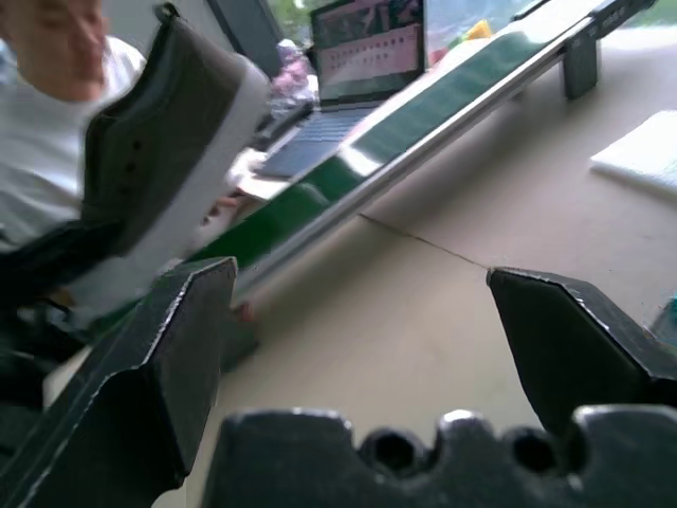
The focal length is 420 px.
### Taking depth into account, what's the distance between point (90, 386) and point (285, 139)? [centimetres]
Roughly 82.5cm.

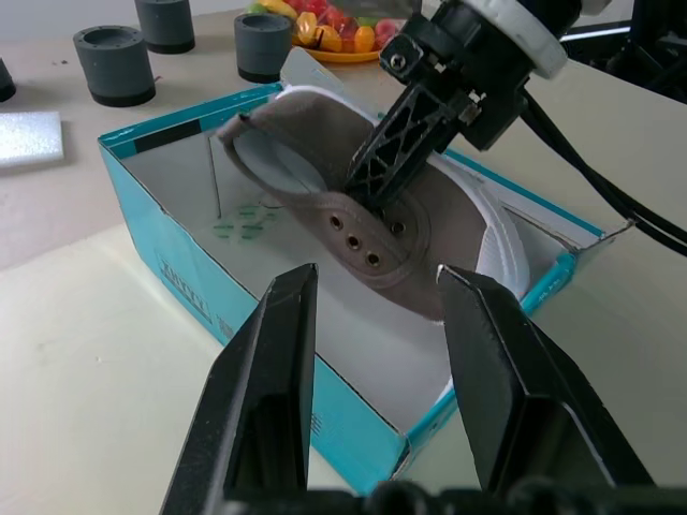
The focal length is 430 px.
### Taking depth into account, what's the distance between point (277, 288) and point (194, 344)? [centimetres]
Roughly 18.5cm.

